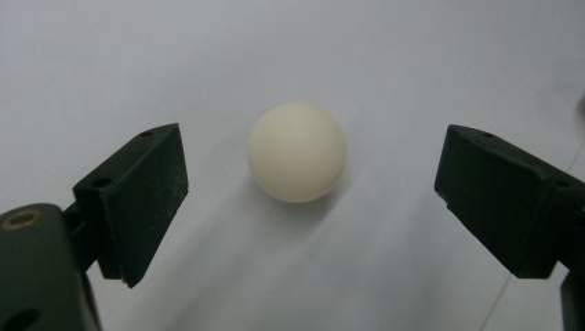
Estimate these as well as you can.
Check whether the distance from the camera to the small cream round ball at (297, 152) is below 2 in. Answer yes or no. no
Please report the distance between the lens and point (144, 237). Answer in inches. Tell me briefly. Around 3 in.
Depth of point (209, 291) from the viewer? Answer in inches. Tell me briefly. Looks like 5 in.
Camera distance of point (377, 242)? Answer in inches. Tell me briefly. Approximately 5 in.
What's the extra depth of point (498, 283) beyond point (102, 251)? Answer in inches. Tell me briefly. I'd say 2 in.
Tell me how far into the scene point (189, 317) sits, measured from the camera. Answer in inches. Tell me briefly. Point (189, 317) sits about 4 in away.
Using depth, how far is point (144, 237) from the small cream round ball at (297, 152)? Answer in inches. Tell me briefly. That's roughly 2 in.
